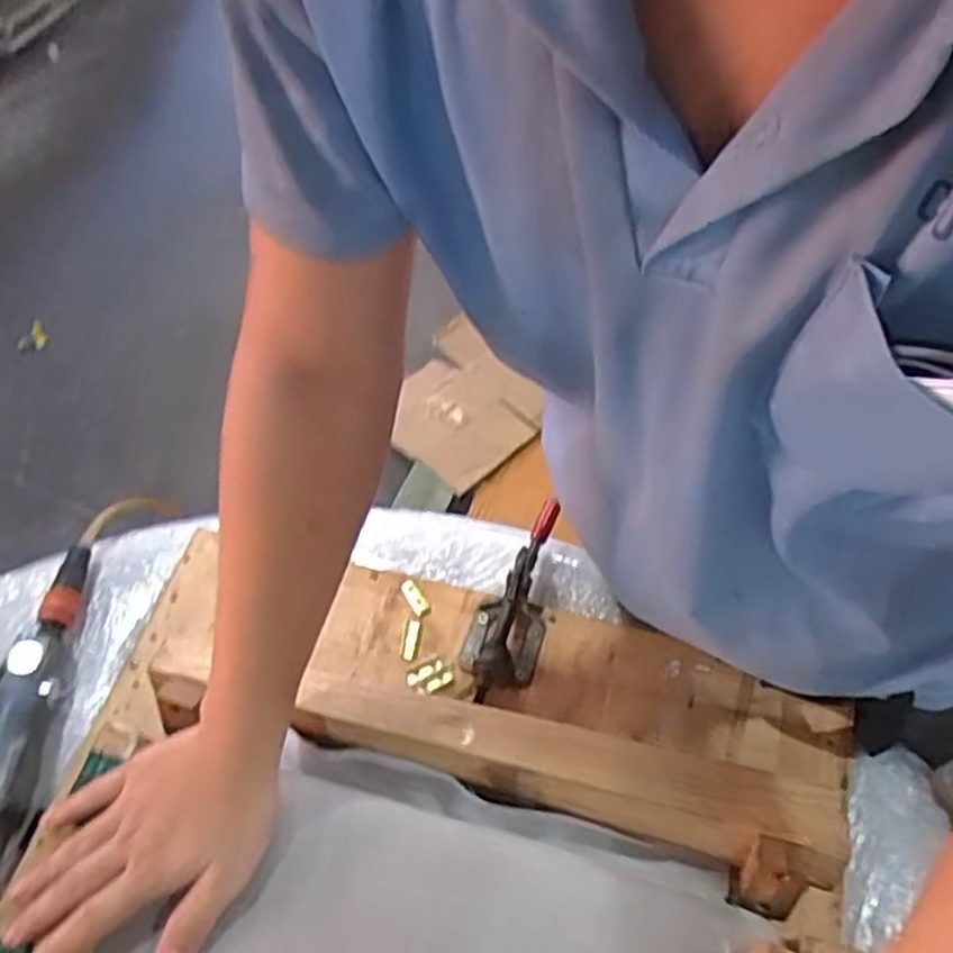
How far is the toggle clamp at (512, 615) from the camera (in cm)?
65.5
